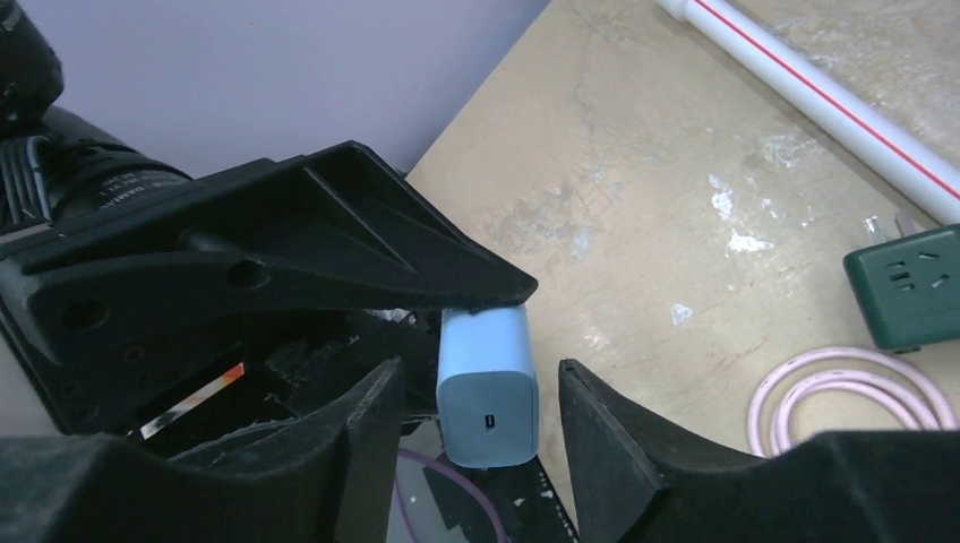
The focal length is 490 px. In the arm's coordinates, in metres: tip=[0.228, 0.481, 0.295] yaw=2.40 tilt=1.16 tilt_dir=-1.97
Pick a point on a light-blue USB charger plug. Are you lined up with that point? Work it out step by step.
Light-blue USB charger plug: pixel (488, 390)
Spot straight below the gripper: (718, 381)
Gap right in the image ≈ 0.011 m, ignoring height (the point only appears left of the landing spot because of the viewpoint)
Gap up in the image ≈ -0.008 m
Image right, in the arm's axes = (cos(yaw), sin(yaw)) = (cos(2.40), sin(2.40)) = (-0.737, 0.675)
Image up, in the arm's axes = (-sin(yaw), cos(yaw)) = (-0.675, -0.737)
Move = gap right * image right + gap up * image up = 0.011 * (-0.737, 0.675) + (-0.008) * (-0.675, -0.737) = (-0.003, 0.013) m
Goal = tip + move = (0.228, 0.481) + (-0.003, 0.013) = (0.225, 0.494) m
Distance to move = sqrt((-0.003)^2 + 0.013^2) = 0.013 m
Lined up (within 0.02 m)? 0.013 < 0.02, so yes
